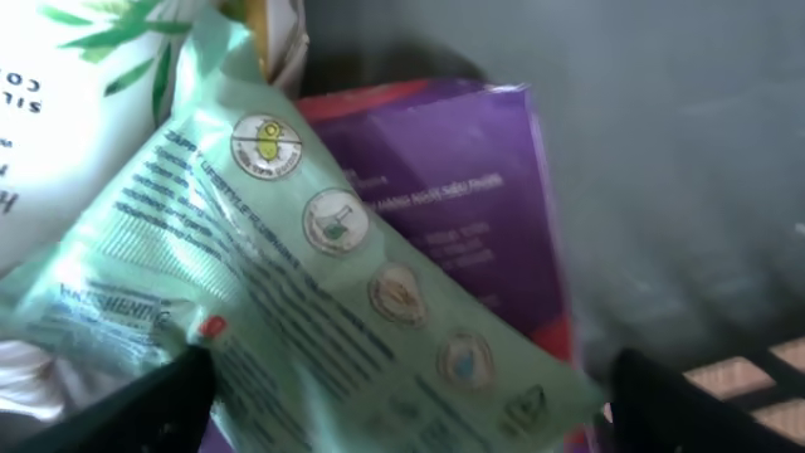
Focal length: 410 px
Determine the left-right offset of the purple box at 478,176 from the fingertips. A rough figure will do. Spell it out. Right: two centimetres.
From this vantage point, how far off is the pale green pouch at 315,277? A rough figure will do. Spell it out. Eight centimetres.
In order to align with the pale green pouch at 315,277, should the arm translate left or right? Left.
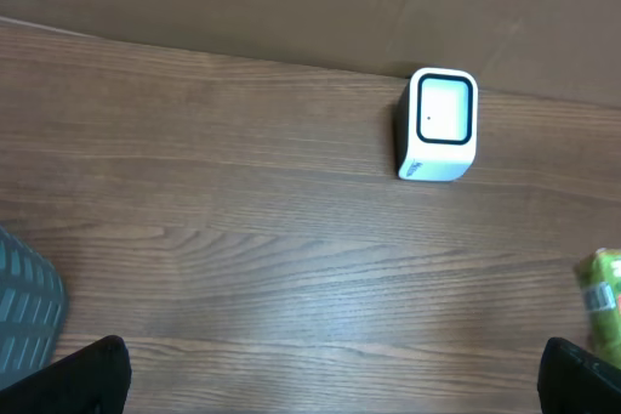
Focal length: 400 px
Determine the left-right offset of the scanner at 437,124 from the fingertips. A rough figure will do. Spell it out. Right: thirteen centimetres.
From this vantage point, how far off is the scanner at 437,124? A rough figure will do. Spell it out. Forty-eight centimetres.
